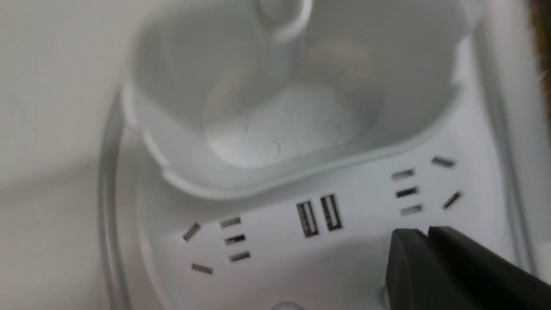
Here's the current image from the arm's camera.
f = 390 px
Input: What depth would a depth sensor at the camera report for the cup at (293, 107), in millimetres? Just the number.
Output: 135
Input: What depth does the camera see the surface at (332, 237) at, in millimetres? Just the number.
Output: 138
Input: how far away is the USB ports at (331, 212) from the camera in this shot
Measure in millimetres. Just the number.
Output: 137
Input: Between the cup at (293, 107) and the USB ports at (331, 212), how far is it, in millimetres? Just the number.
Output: 39
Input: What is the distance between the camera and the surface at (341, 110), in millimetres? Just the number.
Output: 134
